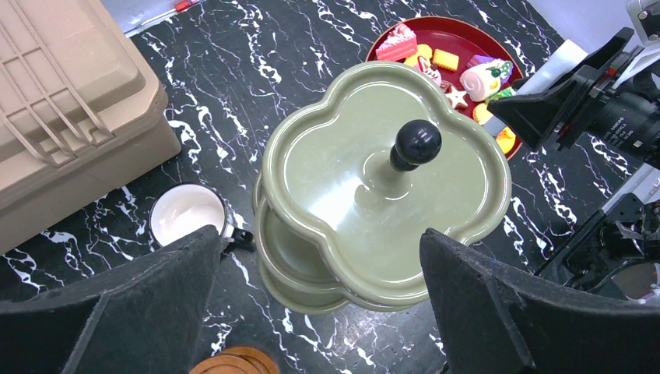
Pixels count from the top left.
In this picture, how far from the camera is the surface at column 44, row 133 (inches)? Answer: About 12 inches.
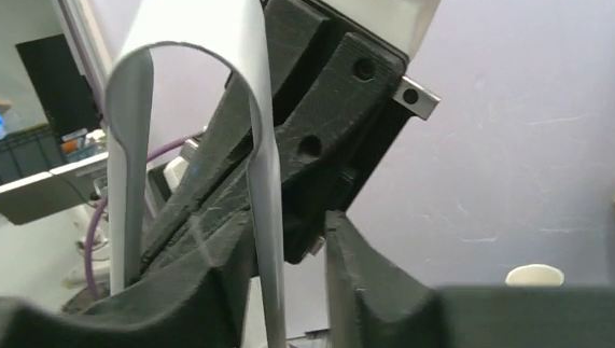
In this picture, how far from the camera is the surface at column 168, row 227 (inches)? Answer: About 6 inches.
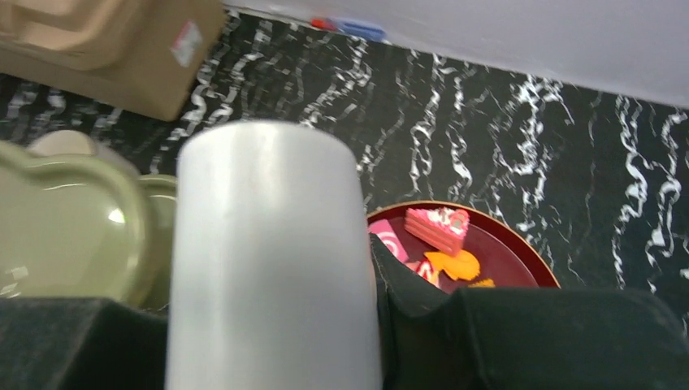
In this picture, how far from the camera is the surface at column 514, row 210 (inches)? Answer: About 18 inches.
